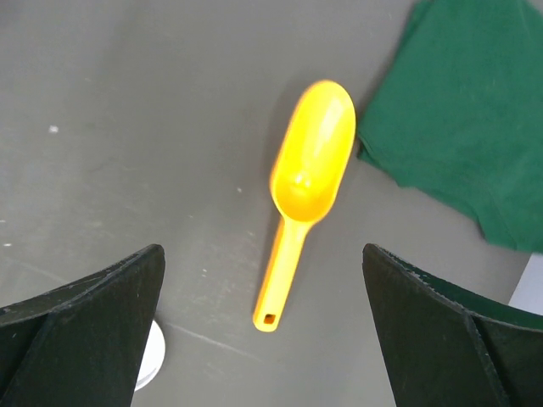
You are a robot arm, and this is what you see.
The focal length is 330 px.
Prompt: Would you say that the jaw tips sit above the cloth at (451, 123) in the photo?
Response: no

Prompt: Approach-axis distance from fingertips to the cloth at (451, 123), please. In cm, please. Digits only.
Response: 19.8

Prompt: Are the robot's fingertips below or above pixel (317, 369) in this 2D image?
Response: above

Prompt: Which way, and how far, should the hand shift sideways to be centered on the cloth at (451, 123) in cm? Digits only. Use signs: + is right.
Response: 18.7

